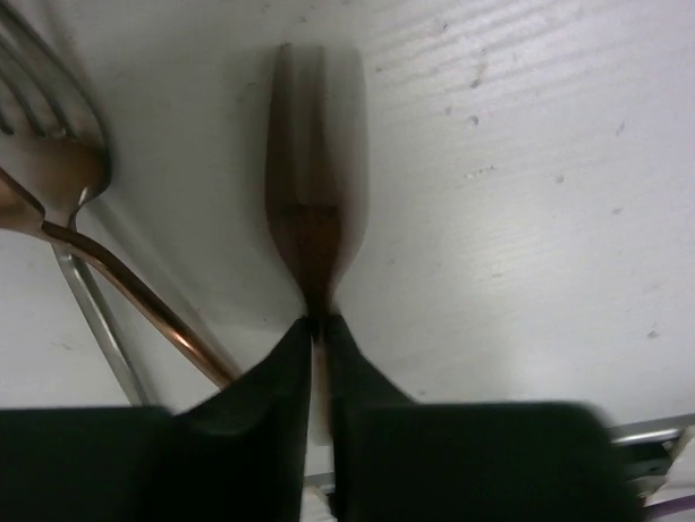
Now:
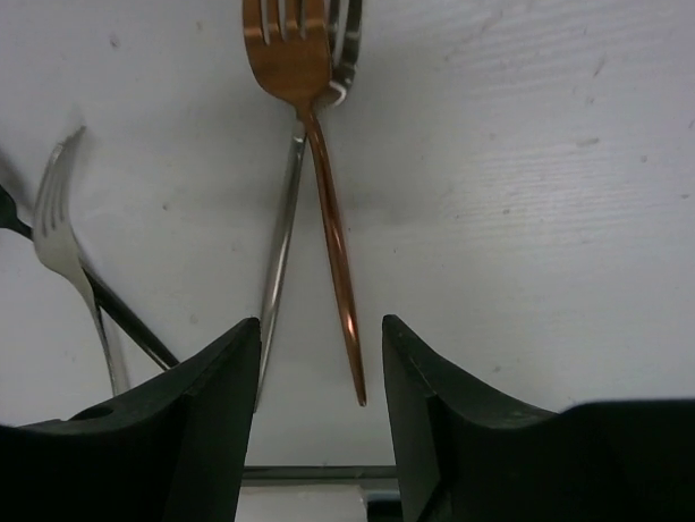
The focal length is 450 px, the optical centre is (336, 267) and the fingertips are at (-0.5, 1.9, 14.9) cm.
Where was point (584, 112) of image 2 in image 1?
[468, 133]
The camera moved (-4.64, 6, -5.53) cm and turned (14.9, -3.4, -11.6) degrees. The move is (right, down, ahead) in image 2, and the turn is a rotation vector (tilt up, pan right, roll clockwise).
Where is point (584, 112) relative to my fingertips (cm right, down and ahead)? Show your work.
In image 1: (468, 133)
Lens distortion: small
With the camera's turn undone = (468, 133) rotated by (-14.9, 3.4, 11.6) degrees = (505, 283)
Disparity in y = 283 − 112 = 171 px
Pixels from centre = 283 − 267 = 16 px
Depth = (focal length × move down − pixels from centre × move ahead) ÷ disparity = (450 × 6 − 16 × (-5.53)) ÷ 171 = (2700 − (-88.48)) ÷ 171 = 2788.48 ÷ 171 = 16.3 cm
Right of the camera = (x − centre x) × depth ÷ focal length = (584 − 336) × 16.3 ÷ 450 = 9.0 cm
Down from the camera = (y − centre y) × depth ÷ focal length = (112 − 267) × 16.3 ÷ 450 = -5.6 cm
Offset = (right, down, depth) − fingertips = (9.0, -5.6, 16.3) − (-0.5, 1.9, 14.9) = (9.5, -7.5, 1.4) cm
Would the fingertips close on that exact spot? no
